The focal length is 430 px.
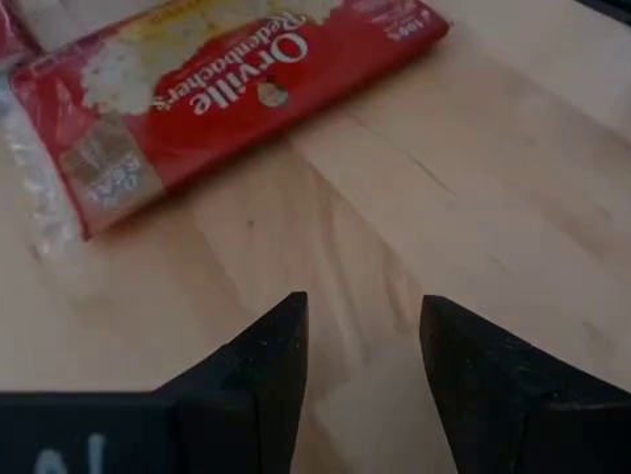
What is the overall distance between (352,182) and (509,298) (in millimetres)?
63

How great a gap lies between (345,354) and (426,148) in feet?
0.266

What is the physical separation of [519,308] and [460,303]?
0.053 ft

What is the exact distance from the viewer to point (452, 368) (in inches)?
3.33

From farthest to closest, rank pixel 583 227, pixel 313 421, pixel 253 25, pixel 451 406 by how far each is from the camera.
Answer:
pixel 253 25, pixel 583 227, pixel 313 421, pixel 451 406

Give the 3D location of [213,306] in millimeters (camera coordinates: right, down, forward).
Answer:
(-31, 21, 130)

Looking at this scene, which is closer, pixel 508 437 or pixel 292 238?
pixel 508 437

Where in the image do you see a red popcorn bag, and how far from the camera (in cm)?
(205, 92), 16.4 cm

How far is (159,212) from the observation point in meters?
0.152

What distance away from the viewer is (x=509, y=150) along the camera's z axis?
14.9cm

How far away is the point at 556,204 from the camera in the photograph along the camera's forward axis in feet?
0.439

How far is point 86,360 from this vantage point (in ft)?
0.411

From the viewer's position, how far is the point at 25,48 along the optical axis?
201mm

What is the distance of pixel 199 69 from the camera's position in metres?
0.170

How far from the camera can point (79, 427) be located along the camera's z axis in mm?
34

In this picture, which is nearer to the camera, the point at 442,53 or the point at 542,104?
the point at 542,104

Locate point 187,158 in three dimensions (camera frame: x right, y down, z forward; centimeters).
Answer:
(-4.5, -2.7, 15.2)

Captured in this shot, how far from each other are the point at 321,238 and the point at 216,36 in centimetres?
10.3
